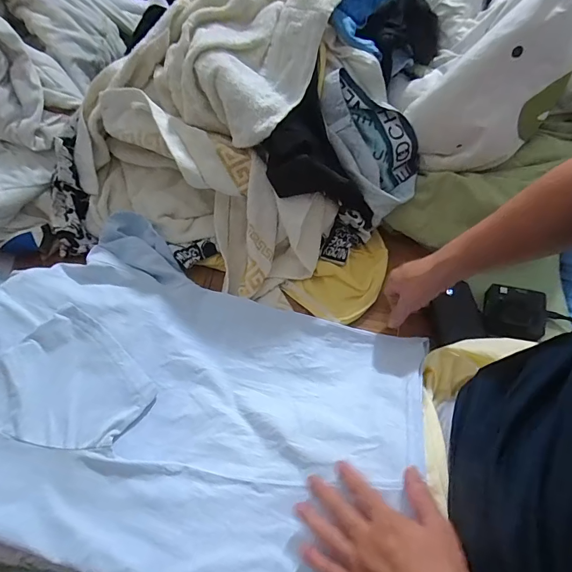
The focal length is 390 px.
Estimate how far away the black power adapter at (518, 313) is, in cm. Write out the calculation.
Opposite edges: (481, 313), (547, 312)
Physical span ~ 9.8 cm
Apparent span = sqrt((547 - 481)**2 + (313 - 312)**2) = 66 px
Distance = focal length * physical span / apparent span = 390 * 9.8 / 66 = 57.9 cm
